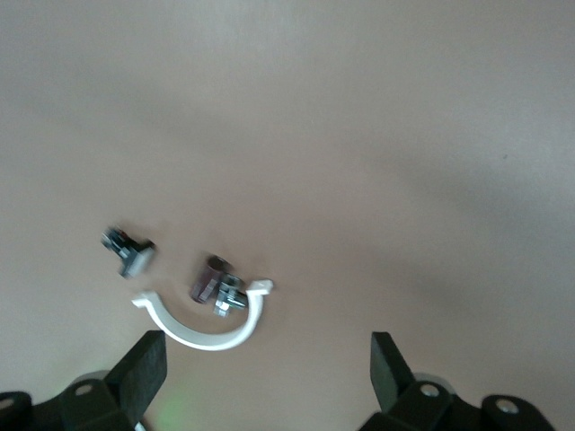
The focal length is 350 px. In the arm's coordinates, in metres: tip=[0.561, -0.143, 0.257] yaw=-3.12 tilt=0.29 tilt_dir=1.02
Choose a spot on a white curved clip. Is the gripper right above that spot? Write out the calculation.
White curved clip: at (148, 300)
Spot straight below the gripper: (315, 200)
Gap right in the image ≈ -0.231 m
Gap up in the image ≈ -0.146 m
Image right, in the arm's axes = (cos(yaw), sin(yaw)) = (cos(-3.12), sin(-3.12)) = (-1.000, -0.022)
Image up, in the arm's axes = (-sin(yaw), cos(yaw)) = (0.022, -1.000)
Move = gap right * image right + gap up * image up = -0.231 * (-1.000, -0.022) + (-0.146) * (0.022, -1.000) = (0.228, 0.151) m
Target = tip + move = (0.561, -0.143) + (0.228, 0.151) = (0.789, 0.008) m
Length of the move = sqrt(0.228^2 + 0.151^2) = 0.273 m
Lined up (within 0.02 m)? 0.273 >= 0.02, so no
